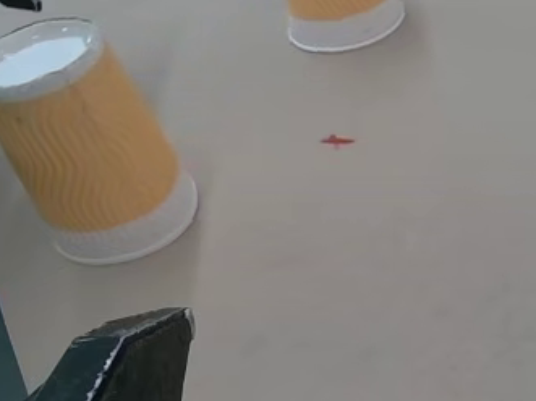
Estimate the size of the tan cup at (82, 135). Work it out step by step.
Real span ~ 10.1 cm
Edges: (24, 27), (145, 252)
Span in pixels = sqrt((145 - 24)**2 + (252 - 27)**2) = 255 px
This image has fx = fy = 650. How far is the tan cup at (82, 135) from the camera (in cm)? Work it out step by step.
Distance from the camera = focal length * real span / span in pixels = 650 * 10.1 / 255 = 25.7 cm
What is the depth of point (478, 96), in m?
0.32
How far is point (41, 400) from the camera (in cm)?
6.5
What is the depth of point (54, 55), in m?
0.24
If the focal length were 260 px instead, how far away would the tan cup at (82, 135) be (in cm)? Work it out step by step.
Distance from the camera = focal length * real span / span in pixels = 260 * 10.1 / 255 = 10.3 cm
